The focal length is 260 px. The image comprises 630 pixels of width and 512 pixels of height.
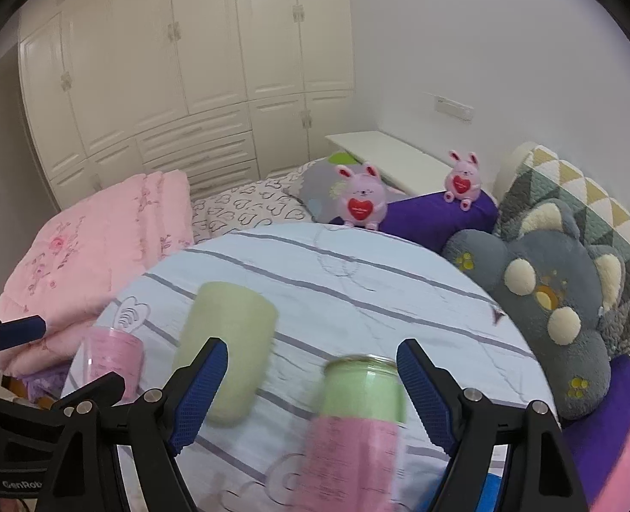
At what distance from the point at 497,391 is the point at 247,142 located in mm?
1880

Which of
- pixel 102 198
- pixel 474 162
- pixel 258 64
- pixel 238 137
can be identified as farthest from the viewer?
pixel 238 137

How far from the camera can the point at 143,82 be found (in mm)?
1124

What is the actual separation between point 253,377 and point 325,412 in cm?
6.5

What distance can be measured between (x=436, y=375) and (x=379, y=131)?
5.957ft

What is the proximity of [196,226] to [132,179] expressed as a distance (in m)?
0.469

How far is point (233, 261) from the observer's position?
333 mm

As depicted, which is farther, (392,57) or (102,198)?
(392,57)

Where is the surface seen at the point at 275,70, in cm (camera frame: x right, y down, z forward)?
(-25.4, -124.5, 143.5)

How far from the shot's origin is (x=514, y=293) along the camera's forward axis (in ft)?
1.742

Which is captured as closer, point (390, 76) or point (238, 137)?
point (390, 76)

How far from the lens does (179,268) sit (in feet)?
1.079

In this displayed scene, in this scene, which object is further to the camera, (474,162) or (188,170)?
(188,170)

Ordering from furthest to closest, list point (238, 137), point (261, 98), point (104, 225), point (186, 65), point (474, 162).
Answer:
point (238, 137), point (261, 98), point (186, 65), point (104, 225), point (474, 162)

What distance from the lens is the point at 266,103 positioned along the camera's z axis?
156.8cm

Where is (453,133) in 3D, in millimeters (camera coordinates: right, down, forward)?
(672, -607, 1061)

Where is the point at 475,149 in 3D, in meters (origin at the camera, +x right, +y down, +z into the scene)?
(0.727, -0.498, 0.968)

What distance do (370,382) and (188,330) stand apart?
140 millimetres

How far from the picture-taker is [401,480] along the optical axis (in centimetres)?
11.0

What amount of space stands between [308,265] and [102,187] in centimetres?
190.3

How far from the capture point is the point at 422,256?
0.325 meters

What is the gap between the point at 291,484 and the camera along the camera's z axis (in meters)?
0.144

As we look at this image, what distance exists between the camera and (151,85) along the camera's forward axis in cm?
116.4
